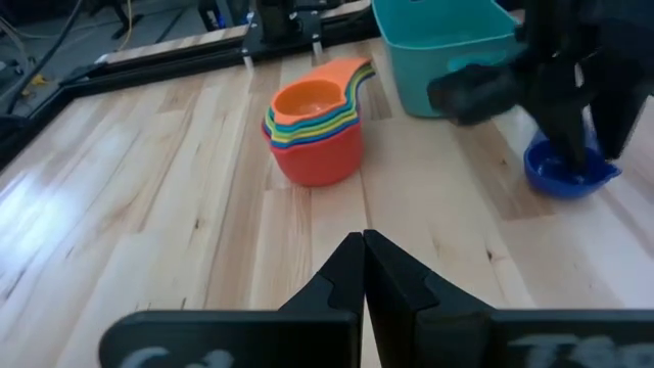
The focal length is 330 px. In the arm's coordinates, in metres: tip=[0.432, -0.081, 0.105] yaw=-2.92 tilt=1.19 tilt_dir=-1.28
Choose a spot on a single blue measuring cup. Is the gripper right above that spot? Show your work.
Single blue measuring cup: at (564, 175)
Spot straight below the gripper: (381, 367)
Error right in the image ≈ 0.143 m
Error up in the image ≈ 0.112 m
Image right, in the arm's axes = (cos(yaw), sin(yaw)) = (cos(-2.92), sin(-2.92)) = (-0.976, -0.220)
Image up, in the arm's axes = (-sin(yaw), cos(yaw)) = (0.220, -0.976)
Move = error right · image right + error up · image up = 0.143 · (-0.976, -0.220) + 0.112 · (0.220, -0.976) = (-0.115, -0.141) m
Goal = tip + move = (0.432, -0.081) + (-0.115, -0.141) = (0.317, -0.222) m
Length of the move = √((-0.115)² + (-0.141)²) = 0.182 m
Lined up (within 0.02 m)? 0.182 ≥ 0.02, so no
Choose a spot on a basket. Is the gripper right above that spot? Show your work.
Basket: at (439, 51)
Spot straight below the gripper: (381, 367)
Error right in the image ≈ 0.075 m
Error up in the image ≈ 0.205 m
Image right, in the arm's axes = (cos(yaw), sin(yaw)) = (cos(-2.92), sin(-2.92)) = (-0.976, -0.220)
Image up, in the arm's axes = (-sin(yaw), cos(yaw)) = (0.220, -0.976)
Move = error right · image right + error up · image up = 0.075 · (-0.976, -0.220) + 0.205 · (0.220, -0.976) = (-0.028, -0.217) m
Goal = tip + move = (0.432, -0.081) + (-0.028, -0.217) = (0.404, -0.298) m
Length of the move = √((-0.028)² + (-0.217)²) = 0.219 m
Lined up (within 0.02 m)? 0.219 ≥ 0.02, so no
